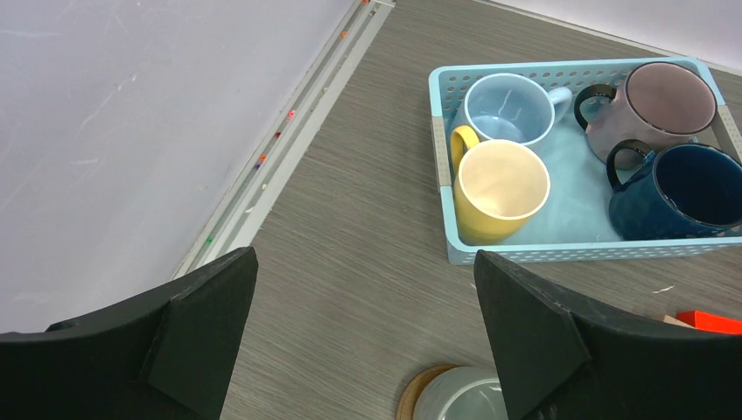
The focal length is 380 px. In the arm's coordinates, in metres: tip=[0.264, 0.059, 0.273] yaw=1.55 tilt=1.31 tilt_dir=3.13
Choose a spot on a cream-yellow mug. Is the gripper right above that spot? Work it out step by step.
Cream-yellow mug: at (503, 183)
Going straight down, the gripper lands at: (372, 336)
Offset right in the image ~ 0.120 m
Offset up in the image ~ 0.122 m
Image right, in the arm's axes = (cos(yaw), sin(yaw)) = (cos(1.55), sin(1.55)) = (0.021, 1.000)
Image up, in the arm's axes = (-sin(yaw), cos(yaw)) = (-1.000, 0.021)
Move = offset right * image right + offset up * image up = 0.120 * (0.021, 1.000) + 0.122 * (-1.000, 0.021) = (-0.119, 0.123) m
Target = tip + move = (0.264, 0.059) + (-0.119, 0.123) = (0.145, 0.182) m
Length of the move = sqrt((-0.119)**2 + 0.123**2) = 0.171 m
Lined up (within 0.02 m)? 0.171 >= 0.02, so no
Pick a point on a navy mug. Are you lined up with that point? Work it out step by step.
Navy mug: at (702, 187)
Going straight down, the gripper lands at: (372, 336)
Offset right in the image ~ 0.334 m
Offset up in the image ~ 0.134 m
Image right, in the arm's axes = (cos(yaw), sin(yaw)) = (cos(1.55), sin(1.55)) = (0.021, 1.000)
Image up, in the arm's axes = (-sin(yaw), cos(yaw)) = (-1.000, 0.021)
Move = offset right * image right + offset up * image up = 0.334 * (0.021, 1.000) + 0.134 * (-1.000, 0.021) = (-0.127, 0.337) m
Target = tip + move = (0.264, 0.059) + (-0.127, 0.337) = (0.137, 0.396) m
Length of the move = sqrt((-0.127)**2 + 0.337**2) = 0.360 m
Lined up (within 0.02 m)? 0.360 >= 0.02, so no
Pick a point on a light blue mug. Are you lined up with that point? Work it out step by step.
Light blue mug: at (511, 111)
Going straight down, the gripper lands at: (372, 336)
Offset right in the image ~ 0.157 m
Offset up in the image ~ 0.233 m
Image right, in the arm's axes = (cos(yaw), sin(yaw)) = (cos(1.55), sin(1.55)) = (0.021, 1.000)
Image up, in the arm's axes = (-sin(yaw), cos(yaw)) = (-1.000, 0.021)
Move = offset right * image right + offset up * image up = 0.157 * (0.021, 1.000) + 0.233 * (-1.000, 0.021) = (-0.230, 0.162) m
Target = tip + move = (0.264, 0.059) + (-0.230, 0.162) = (0.034, 0.221) m
Length of the move = sqrt((-0.230)**2 + 0.162**2) = 0.281 m
Lined up (within 0.02 m)? 0.281 >= 0.02, so no
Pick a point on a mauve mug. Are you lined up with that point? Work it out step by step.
Mauve mug: at (661, 109)
Going straight down, the gripper lands at: (372, 336)
Offset right in the image ~ 0.292 m
Offset up in the image ~ 0.204 m
Image right, in the arm's axes = (cos(yaw), sin(yaw)) = (cos(1.55), sin(1.55)) = (0.021, 1.000)
Image up, in the arm's axes = (-sin(yaw), cos(yaw)) = (-1.000, 0.021)
Move = offset right * image right + offset up * image up = 0.292 * (0.021, 1.000) + 0.204 * (-1.000, 0.021) = (-0.198, 0.296) m
Target = tip + move = (0.264, 0.059) + (-0.198, 0.296) = (0.066, 0.355) m
Length of the move = sqrt((-0.198)**2 + 0.296**2) = 0.356 m
Lined up (within 0.02 m)? 0.356 >= 0.02, so no
